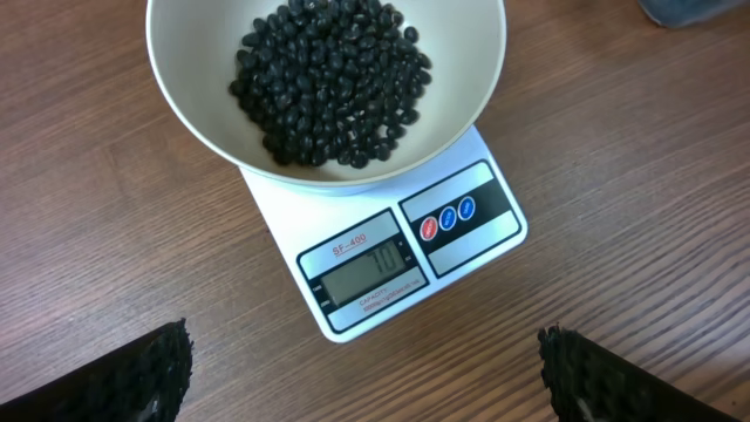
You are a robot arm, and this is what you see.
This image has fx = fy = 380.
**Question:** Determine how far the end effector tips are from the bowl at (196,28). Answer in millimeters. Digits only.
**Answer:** 193

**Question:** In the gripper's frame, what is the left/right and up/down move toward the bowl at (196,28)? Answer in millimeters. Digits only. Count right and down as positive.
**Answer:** [-95, -71]

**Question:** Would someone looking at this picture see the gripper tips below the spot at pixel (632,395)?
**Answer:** no

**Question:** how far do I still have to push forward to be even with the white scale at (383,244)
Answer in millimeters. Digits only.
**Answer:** 138

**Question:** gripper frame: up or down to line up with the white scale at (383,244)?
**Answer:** down

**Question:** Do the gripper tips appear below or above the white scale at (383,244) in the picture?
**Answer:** below

